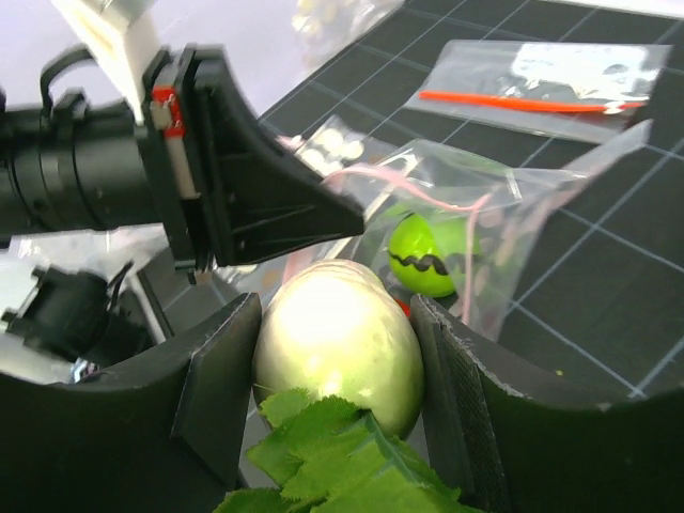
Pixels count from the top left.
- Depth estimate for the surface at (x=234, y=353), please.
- Approx. 4.3 inches.
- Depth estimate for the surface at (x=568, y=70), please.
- Approx. 19.0 inches.
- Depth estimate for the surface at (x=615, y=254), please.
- Approx. 14.4 inches.
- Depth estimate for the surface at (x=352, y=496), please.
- Approx. 2.8 inches.
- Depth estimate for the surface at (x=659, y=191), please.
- Approx. 15.0 inches.
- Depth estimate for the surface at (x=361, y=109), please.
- Approx. 24.3 inches.
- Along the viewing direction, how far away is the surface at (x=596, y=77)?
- Approx. 18.2 inches.
